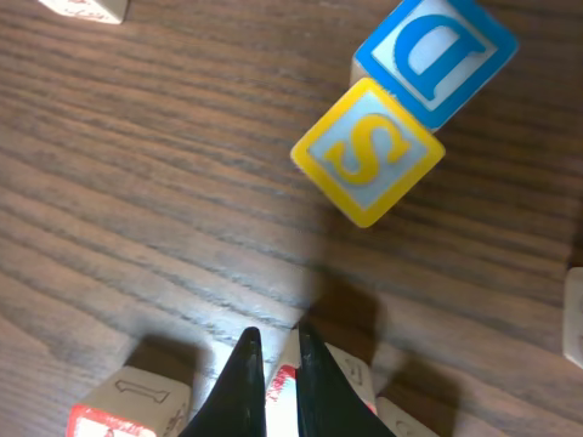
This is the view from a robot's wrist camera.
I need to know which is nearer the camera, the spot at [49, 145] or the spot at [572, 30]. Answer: The spot at [572, 30] sits closer.
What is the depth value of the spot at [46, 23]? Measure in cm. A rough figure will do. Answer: Around 15 cm.
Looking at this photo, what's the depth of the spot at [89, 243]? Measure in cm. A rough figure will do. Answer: Maybe 15 cm.
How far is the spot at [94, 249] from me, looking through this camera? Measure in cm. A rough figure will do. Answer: Looks like 15 cm.
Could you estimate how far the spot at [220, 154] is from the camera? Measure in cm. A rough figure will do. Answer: 14 cm from the camera.
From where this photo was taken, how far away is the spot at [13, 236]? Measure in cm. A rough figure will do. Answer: Around 15 cm.
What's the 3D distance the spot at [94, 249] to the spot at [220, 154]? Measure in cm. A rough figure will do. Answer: About 6 cm, straight-line.
